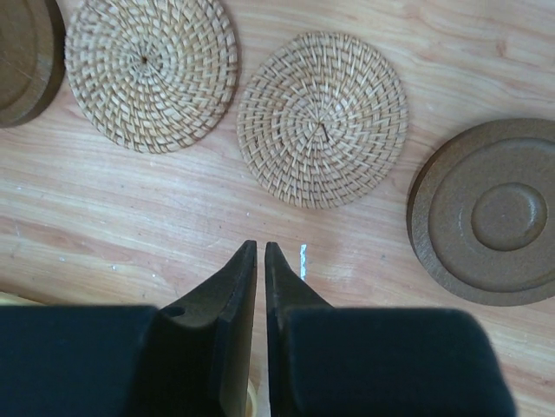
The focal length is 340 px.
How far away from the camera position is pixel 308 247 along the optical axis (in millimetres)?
217

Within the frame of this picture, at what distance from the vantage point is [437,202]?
19.4 cm

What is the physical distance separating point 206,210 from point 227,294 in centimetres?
13.7

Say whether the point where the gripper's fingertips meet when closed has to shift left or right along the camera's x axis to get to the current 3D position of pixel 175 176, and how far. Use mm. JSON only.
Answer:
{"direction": "left", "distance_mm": 57}

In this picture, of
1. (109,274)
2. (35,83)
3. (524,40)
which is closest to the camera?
(524,40)

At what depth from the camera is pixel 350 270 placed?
21.7cm

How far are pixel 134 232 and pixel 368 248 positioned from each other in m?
0.155

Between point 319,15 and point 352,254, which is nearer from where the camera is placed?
point 319,15

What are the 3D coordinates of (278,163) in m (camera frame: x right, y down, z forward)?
(0.002, -0.025, 0.203)

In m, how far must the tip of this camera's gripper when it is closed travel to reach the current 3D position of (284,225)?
0.068

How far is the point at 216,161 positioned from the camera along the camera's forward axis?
0.211m

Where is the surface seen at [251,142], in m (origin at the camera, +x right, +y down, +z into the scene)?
(-0.014, -0.038, 0.201)

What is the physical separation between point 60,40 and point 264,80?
0.127 metres

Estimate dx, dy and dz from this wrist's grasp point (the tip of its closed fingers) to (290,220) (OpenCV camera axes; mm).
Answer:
(16, -11, 65)

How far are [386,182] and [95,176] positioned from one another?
187 mm

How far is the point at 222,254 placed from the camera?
22.5 centimetres

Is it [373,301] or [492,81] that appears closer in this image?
[492,81]

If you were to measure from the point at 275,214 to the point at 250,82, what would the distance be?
8.0cm

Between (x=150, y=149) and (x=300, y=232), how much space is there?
107 millimetres

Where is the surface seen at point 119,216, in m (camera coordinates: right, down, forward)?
(-0.105, 0.007, 0.227)

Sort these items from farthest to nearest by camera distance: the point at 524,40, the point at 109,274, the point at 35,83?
1. the point at 109,274
2. the point at 35,83
3. the point at 524,40

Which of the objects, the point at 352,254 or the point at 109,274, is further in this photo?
the point at 109,274

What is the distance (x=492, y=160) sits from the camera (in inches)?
7.28

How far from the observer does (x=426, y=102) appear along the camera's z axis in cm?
19.0

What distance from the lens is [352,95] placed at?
191mm

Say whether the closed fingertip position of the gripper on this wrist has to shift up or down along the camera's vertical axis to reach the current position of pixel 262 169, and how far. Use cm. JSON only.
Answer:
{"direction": "up", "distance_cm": 4.1}

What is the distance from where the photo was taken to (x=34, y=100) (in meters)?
0.205
